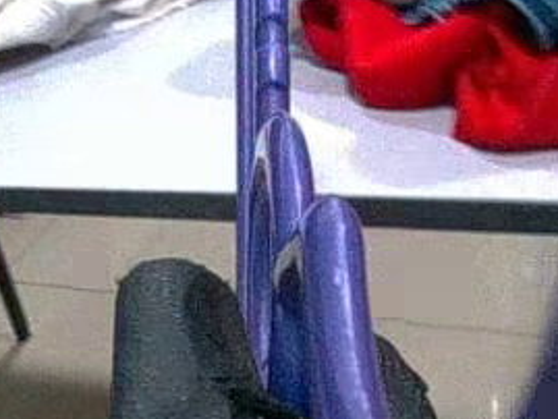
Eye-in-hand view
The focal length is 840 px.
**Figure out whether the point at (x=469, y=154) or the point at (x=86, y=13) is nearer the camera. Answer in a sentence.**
Looking at the point at (x=86, y=13) and the point at (x=469, y=154), what sits nearer the lens is the point at (x=469, y=154).

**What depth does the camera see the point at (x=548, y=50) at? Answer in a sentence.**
In camera coordinates, the point at (x=548, y=50) has a depth of 36.8cm.

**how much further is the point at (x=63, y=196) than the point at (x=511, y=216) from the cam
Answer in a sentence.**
Seen from the camera, the point at (x=63, y=196) lies further off than the point at (x=511, y=216) by about 6.6cm.

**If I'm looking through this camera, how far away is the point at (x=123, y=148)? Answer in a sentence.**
The point at (x=123, y=148) is at a depth of 45.0cm.

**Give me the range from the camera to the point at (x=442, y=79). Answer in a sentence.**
The range from the camera to the point at (x=442, y=79) is 42.2cm.

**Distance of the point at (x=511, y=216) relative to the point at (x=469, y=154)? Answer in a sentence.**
From the point at (x=469, y=154) to the point at (x=511, y=216) it is 4.7cm.

